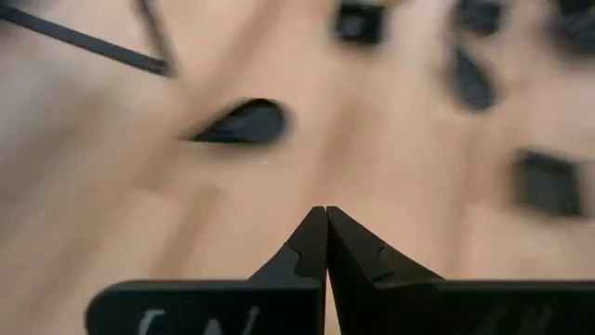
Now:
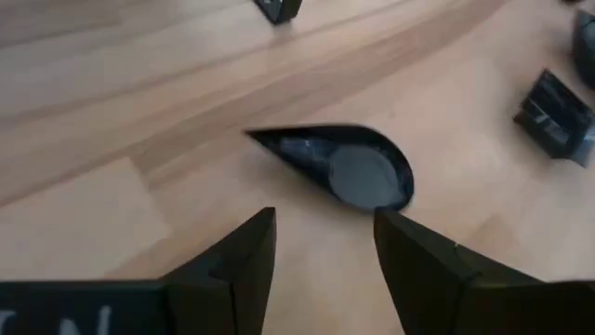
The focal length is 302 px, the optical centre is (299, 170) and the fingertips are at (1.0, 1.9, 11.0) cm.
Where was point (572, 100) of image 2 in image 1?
[354, 1]
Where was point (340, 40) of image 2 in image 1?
[209, 58]
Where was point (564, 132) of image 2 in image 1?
[359, 24]
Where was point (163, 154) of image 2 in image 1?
[153, 177]
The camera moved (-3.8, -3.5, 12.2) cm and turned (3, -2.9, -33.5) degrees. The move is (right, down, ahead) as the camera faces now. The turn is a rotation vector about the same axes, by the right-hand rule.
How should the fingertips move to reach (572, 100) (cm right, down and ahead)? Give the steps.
Match in image 1: (354, 1)
Lens distortion: small
With the camera's turn undone = (354, 1) rotated by (-3, 2.9, 33.5) degrees = (447, 79)
Parallax in x = 447 - 572 = -125 px
Pixels from centre = 447 - 299 = 148 px
Depth = (focal length · move right - pixels from centre · move ahead) / parallax = (302 · (-3.8) - 148 · 12.2) / (-125) = (-1147.6 - 1805.6) / (-125) = -2953.2 / (-125) = 23.6 cm
Right of the camera ≈ 21.6 cm
Down from the camera ≈ -5.6 cm
From the fingertips = (right, down, depth) - fingertips = (21.6, -5.6, 23.6) - (1.0, 1.9, 11.0) = (20.6, -7.5, 12.6) cm
Between the fingers? no
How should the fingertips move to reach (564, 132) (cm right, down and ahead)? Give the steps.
Match in image 1: (359, 24)
Lens distortion: small
With the camera's turn undone = (359, 24) rotated by (-3, 2.9, 33.5) degrees = (439, 101)
Parallax in x = 439 - 564 = -125 px
Pixels from centre = 439 - 299 = 140 px
Depth = (focal length · move right - pixels from centre · move ahead) / parallax = (302 · (-3.8) - 140 · 12.2) / (-125) = (-1147.6 - 1708) / (-125) = -2855.6 / (-125) = 22.8 cm
Right of the camera ≈ 20.3 cm
Down from the camera ≈ -2.9 cm
From the fingertips = (right, down, depth) - fingertips = (20.3, -2.9, 22.8) - (1.0, 1.9, 11.0) = (19.3, -4.8, 11.8) cm
Between the fingers? no
